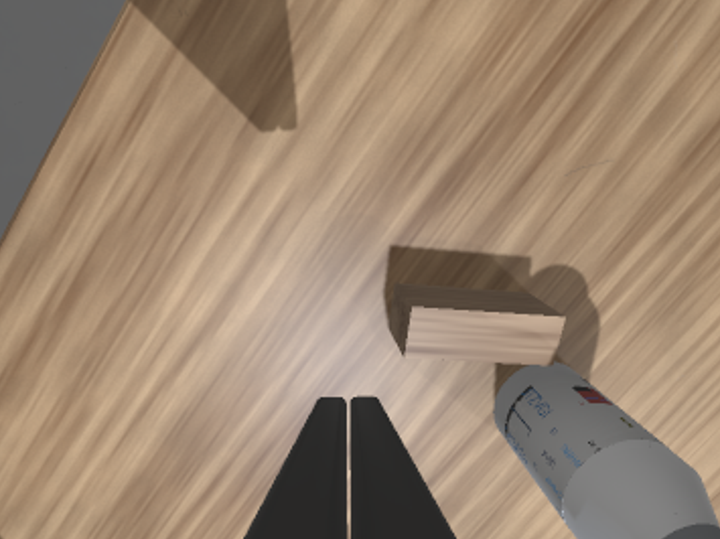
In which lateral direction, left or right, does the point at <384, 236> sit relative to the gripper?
Right!
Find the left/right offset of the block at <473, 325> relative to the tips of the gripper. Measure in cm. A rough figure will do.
Approximately 5 cm to the right.
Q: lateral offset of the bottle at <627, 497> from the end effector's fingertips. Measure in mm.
My estimate is 91 mm to the right.
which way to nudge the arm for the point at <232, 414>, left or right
Going by the photo, left.
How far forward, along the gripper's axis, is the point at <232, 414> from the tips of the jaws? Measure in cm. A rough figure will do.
11 cm ahead.
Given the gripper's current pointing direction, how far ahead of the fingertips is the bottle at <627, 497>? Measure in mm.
Around 36 mm forward.
